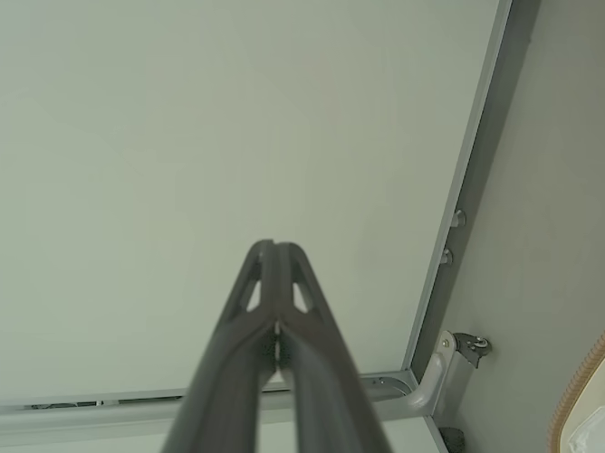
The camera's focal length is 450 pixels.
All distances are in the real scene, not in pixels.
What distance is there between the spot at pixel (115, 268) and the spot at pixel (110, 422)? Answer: 35 centimetres.
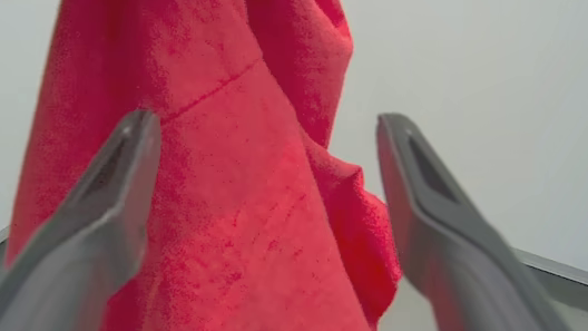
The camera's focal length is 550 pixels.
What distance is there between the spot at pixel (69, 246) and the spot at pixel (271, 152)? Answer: 6 centimetres.
